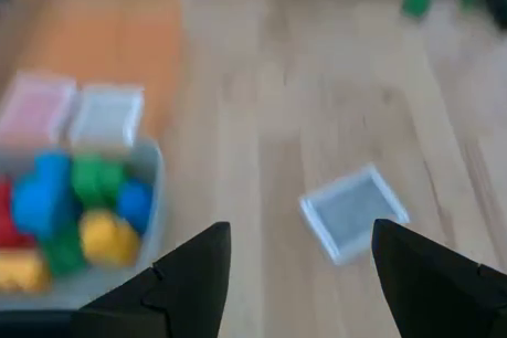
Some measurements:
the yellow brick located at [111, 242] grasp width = 5 centimeters.
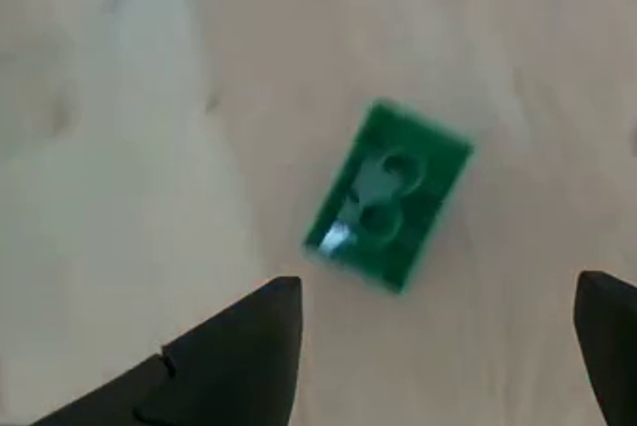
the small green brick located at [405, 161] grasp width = 3 centimeters.
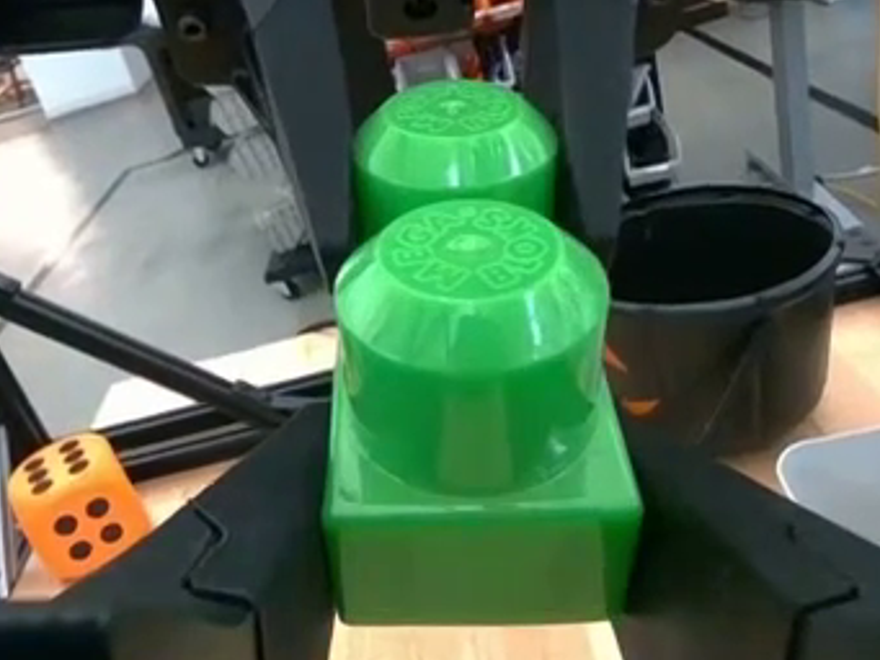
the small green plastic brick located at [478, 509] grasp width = 3 centimeters.
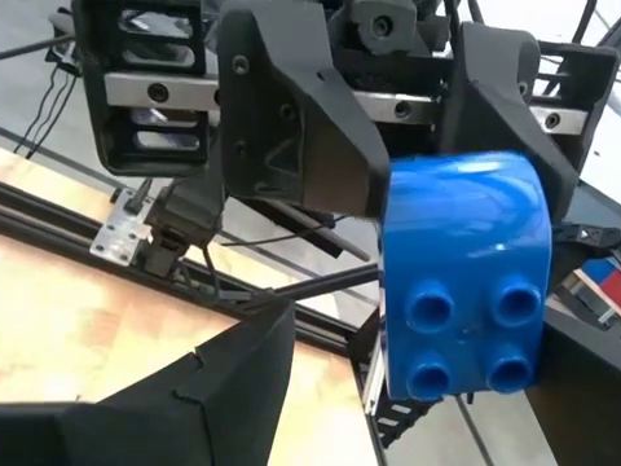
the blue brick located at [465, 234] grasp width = 3 centimeters.
